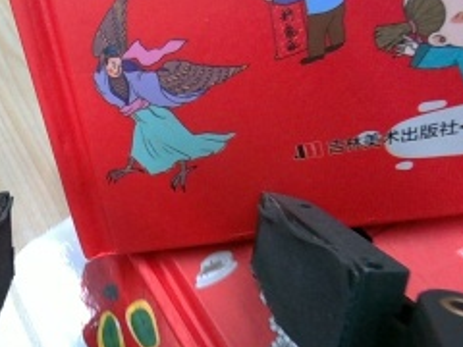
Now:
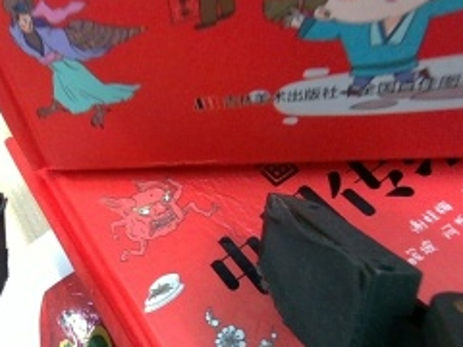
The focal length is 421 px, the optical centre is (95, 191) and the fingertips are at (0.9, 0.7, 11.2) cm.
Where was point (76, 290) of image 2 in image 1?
[119, 263]
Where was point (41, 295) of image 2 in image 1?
[82, 267]
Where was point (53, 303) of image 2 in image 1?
[94, 275]
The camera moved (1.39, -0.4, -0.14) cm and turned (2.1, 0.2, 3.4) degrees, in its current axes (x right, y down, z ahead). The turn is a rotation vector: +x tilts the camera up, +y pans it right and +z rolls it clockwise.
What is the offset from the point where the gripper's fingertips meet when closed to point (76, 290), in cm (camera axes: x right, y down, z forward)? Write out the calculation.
In image 1: (119, 263)
Lens distortion: small
Without the rotation = (119, 263) rotated by (-2.1, -0.2, -3.4) degrees = (122, 277)
Shift in x = 122 − 76 = 46 px
Pixels from centre = 122 − 95 = 27 px
Depth = (focal length × move right − pixels from centre × move ahead) ÷ shift = (421 × 1.39 − 27 × (-0.14)) ÷ 46 = (585.19 − (-3.78)) ÷ 46 = 588.97 ÷ 46 = 12.8 cm
Right of the camera = (x − centre x) × depth ÷ focal length = (76 − 95) × 12.8 ÷ 421 = -0.6 cm
Down from the camera = (y − centre y) × depth ÷ focal length = (290 − 191) × 12.8 ÷ 421 = 3.0 cm
Offset = (right, down, depth) − fingertips = (-0.6, 3.0, 12.8) − (0.9, 0.7, 11.2) = (-1.5, 2.3, 1.6) cm
Would the fingertips close on that exact spot? no
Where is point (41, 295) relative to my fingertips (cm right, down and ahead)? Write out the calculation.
In image 1: (82, 267)
Lens distortion: small
Without the rotation = (82, 267) rotated by (-2.1, -0.2, -3.4) degrees = (85, 284)
Shift in x = 85 − 41 = 44 px
Pixels from centre = 85 − 95 = -10 px
Depth = (focal length × move right − pixels from centre × move ahead) ÷ shift = (421 × 1.39 − (-10) × (-0.14)) ÷ 44 = (585.19 − 1.4) ÷ 44 = 583.79 ÷ 44 = 13.3 cm
Right of the camera = (x − centre x) × depth ÷ focal length = (41 − 95) × 13.3 ÷ 421 = -1.7 cm
Down from the camera = (y − centre y) × depth ÷ focal length = (295 − 191) × 13.3 ÷ 421 = 3.3 cm
Offset = (right, down, depth) − fingertips = (-1.7, 3.3, 13.3) − (0.9, 0.7, 11.2) = (-2.6, 2.6, 2.1) cm
Would the fingertips close on that exact spot? no
